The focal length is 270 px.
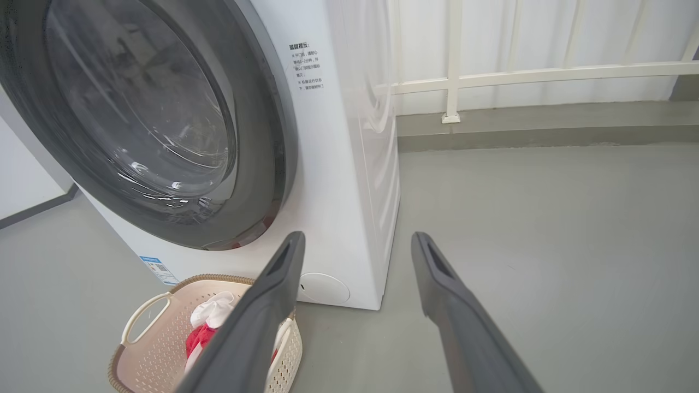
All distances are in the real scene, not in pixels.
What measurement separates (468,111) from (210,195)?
1.237 metres

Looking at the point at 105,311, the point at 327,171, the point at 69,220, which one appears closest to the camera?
the point at 327,171

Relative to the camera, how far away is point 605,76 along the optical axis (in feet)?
3.105

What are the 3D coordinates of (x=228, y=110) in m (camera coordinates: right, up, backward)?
(-0.143, 0.129, -0.319)

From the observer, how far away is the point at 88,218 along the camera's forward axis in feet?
3.993

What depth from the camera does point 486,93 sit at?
47.41 inches

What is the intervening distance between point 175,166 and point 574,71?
1359 mm

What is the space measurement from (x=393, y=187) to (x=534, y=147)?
0.717 m

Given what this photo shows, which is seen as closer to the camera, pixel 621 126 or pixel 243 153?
pixel 243 153

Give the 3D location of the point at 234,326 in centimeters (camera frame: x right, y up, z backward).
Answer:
(-2.8, -2.7, -6.5)

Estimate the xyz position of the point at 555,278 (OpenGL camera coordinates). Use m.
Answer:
(0.464, -0.133, -0.583)

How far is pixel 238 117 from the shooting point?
1.040ft

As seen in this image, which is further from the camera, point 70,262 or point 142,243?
point 70,262

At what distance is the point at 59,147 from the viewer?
0.437 m

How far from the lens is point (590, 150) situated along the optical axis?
0.951 meters

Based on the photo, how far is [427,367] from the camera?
48.7 cm

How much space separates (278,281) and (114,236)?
131.9cm

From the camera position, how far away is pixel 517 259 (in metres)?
0.640

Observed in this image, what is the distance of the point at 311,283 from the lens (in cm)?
55.0

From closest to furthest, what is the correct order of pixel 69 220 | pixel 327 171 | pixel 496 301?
pixel 327 171
pixel 496 301
pixel 69 220

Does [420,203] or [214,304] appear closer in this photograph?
[214,304]

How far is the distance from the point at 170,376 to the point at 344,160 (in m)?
0.550

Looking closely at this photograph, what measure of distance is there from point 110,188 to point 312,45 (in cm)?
45.1
